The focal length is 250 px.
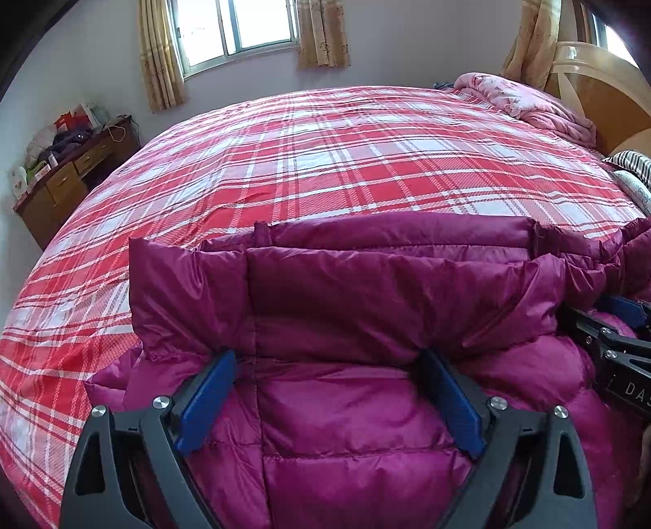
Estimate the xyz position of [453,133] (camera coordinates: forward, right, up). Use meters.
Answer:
(0.354, 0.220, 0.231)

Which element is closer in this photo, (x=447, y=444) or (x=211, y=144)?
(x=447, y=444)

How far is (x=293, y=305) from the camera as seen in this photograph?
3.94 inches

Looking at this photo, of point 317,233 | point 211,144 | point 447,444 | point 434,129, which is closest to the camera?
point 447,444

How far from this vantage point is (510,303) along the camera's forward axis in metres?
0.09

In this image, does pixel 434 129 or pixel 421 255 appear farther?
pixel 434 129

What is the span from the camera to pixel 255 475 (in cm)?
6.6

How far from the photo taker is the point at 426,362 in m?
0.09

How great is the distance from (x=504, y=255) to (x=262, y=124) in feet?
1.79

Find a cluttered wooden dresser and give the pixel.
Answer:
[72,178]

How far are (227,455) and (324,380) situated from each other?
0.05 metres

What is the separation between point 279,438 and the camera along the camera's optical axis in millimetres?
79

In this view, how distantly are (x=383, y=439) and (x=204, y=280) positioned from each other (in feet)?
0.32

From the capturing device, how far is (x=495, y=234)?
0.11m

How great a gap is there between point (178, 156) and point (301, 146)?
0.30 metres

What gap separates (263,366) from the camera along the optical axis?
0.335ft

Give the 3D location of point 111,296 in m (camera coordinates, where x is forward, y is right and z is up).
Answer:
(0.171, -0.200, -0.026)

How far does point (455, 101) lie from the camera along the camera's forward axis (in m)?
0.66

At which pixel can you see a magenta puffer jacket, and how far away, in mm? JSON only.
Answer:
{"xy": [346, 408], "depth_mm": 84}

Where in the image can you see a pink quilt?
(530,101)

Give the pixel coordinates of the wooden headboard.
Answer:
(604, 88)
